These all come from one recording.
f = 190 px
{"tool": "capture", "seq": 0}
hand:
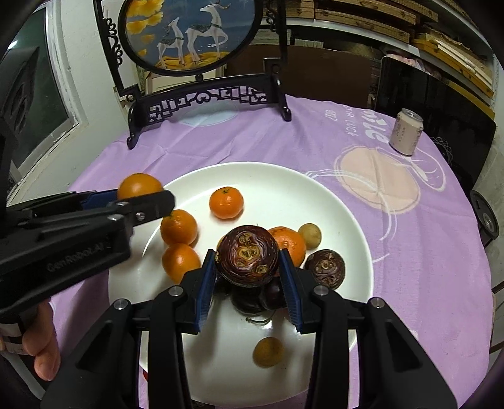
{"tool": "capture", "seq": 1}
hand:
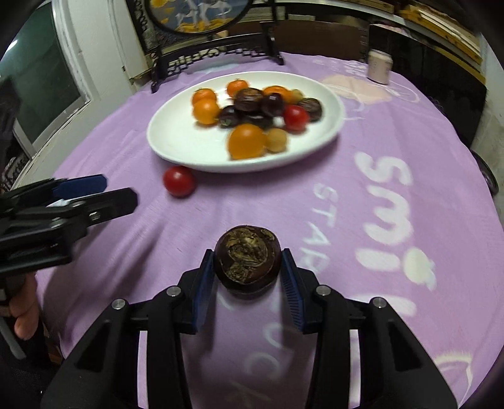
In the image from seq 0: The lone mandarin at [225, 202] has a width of 38 mm.
